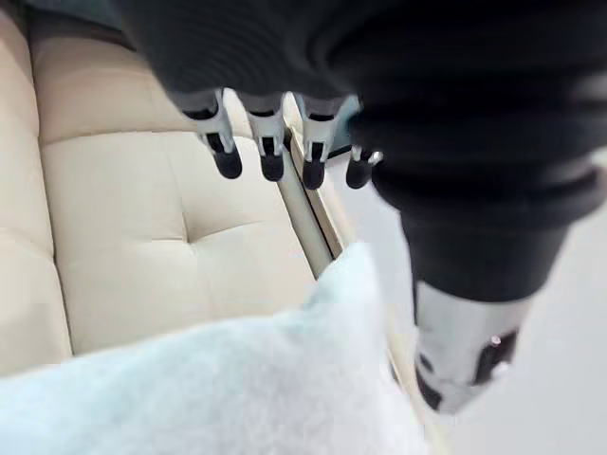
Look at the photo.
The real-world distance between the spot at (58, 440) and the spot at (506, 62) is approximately 13.3 cm.
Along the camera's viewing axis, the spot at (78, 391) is 8.5 cm out.
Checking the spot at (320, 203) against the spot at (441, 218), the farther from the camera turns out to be the spot at (320, 203).
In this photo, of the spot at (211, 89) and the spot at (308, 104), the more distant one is the spot at (308, 104).
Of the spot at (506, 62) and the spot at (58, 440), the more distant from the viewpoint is the spot at (58, 440).
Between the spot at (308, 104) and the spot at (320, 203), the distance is 44.4 cm.
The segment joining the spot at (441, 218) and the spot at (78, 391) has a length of 11.2 cm.
